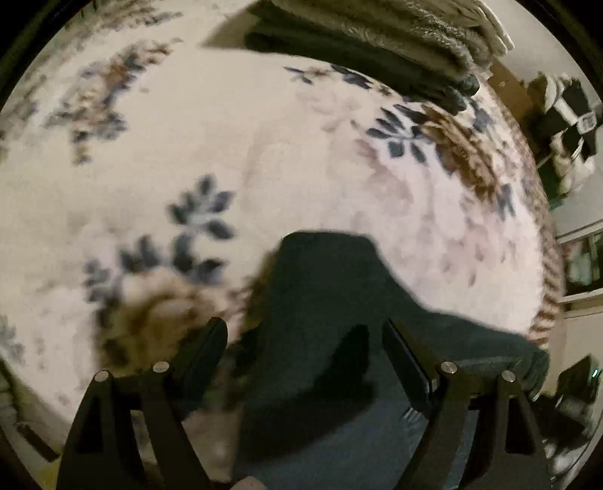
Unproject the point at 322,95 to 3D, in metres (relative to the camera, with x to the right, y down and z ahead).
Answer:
(0.020, -0.162, 0.195)

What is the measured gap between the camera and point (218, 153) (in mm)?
166

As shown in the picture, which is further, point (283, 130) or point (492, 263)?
point (492, 263)

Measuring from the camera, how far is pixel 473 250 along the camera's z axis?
8.13 inches

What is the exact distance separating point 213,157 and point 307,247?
0.345 feet

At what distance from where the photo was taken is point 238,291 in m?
0.169

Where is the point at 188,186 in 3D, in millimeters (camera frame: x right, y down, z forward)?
(-90, -54, 161)

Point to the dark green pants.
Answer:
(332, 301)

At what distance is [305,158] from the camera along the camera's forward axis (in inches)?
7.08

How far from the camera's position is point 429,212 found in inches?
7.85

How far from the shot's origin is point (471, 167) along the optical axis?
0.747 ft

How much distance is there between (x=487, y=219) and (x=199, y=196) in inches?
12.46

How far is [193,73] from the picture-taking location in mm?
170

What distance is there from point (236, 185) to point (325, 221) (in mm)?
74

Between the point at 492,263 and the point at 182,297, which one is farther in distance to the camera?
the point at 492,263

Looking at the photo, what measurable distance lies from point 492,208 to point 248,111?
31.0 centimetres

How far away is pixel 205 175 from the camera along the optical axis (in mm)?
164
